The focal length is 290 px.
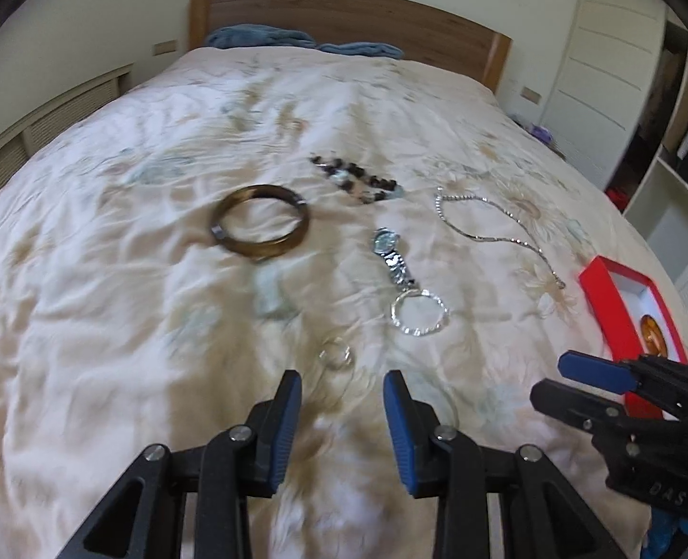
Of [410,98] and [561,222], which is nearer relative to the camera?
[561,222]

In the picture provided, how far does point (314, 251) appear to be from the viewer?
0.682 feet

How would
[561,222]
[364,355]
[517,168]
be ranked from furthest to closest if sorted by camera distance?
1. [517,168]
2. [561,222]
3. [364,355]

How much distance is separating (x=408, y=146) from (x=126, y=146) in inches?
17.60

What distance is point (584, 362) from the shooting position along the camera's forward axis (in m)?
0.130

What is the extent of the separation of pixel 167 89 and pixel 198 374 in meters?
0.917

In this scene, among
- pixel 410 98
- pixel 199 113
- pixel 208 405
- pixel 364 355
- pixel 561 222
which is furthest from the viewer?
pixel 410 98

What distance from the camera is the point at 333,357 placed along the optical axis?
163 mm

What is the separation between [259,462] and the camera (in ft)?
0.219

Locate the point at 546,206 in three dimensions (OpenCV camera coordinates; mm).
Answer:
(305, -117, 357)

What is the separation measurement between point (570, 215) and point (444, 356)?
1.282ft

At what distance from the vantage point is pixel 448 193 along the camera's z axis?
1.031 feet

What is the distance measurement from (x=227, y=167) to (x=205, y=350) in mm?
213

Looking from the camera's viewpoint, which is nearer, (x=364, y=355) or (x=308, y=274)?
(x=364, y=355)

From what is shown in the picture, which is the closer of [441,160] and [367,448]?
[367,448]

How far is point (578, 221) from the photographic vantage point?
35.5 centimetres

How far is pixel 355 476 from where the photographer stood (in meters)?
0.118

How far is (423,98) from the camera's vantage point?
2.420ft

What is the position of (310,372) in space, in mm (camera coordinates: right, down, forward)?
(-18, 50, 151)

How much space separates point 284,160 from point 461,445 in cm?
28.2

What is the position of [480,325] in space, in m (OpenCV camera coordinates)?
(0.100, 0.032, 0.197)

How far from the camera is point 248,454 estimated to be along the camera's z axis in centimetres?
7.0

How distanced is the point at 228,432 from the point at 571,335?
0.883ft
